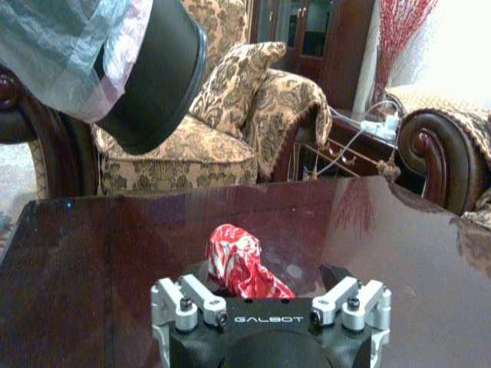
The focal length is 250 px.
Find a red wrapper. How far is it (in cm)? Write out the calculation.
Pixel: (239, 264)
Opposite edges: (220, 285), (261, 258)
Span in the image = √((261 − 220)² + (285 − 258)²) = 49 px
True span ≈ 4.5 cm
Depth = focal length × true span ÷ span in the image = 250 × 4.5 ÷ 49 = 23.0 cm
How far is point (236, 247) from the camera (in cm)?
24.1
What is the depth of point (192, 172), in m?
0.827
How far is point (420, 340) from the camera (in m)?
0.253
